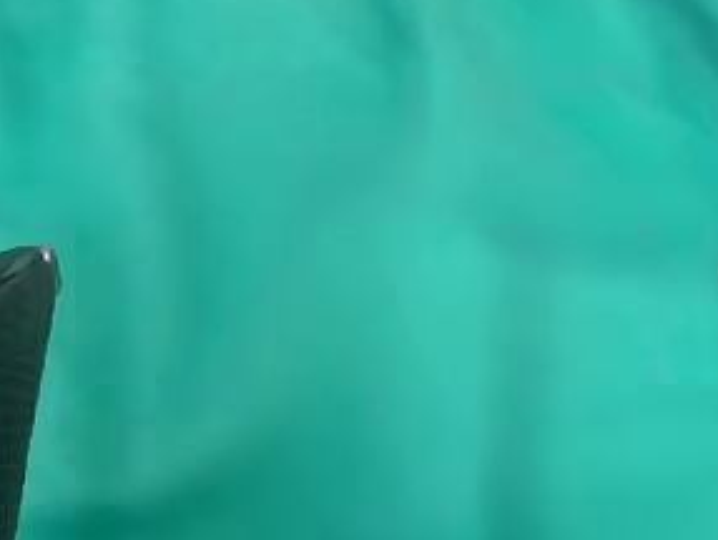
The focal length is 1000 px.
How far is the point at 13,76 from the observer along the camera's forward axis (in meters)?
0.24

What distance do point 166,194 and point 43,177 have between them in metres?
0.03

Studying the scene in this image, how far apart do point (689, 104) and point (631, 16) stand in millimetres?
26

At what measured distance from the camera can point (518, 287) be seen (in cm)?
20.4

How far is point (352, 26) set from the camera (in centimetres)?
23.3

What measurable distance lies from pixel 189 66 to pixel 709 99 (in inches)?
4.73

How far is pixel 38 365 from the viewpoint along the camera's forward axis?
0.10 m

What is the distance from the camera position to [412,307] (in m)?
0.20

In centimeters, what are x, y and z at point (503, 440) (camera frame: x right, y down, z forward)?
(2.7, 3.2, 19.3)

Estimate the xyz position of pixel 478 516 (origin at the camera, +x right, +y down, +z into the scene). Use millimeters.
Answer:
(22, 46, 190)

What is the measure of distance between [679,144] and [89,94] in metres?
0.14

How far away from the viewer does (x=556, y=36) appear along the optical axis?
0.23 m

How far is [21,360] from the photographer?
9.4cm

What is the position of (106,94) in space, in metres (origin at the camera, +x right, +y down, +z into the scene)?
(-0.059, -0.041, 0.227)

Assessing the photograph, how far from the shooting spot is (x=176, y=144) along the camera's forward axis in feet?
0.72

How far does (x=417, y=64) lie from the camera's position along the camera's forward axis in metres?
0.23
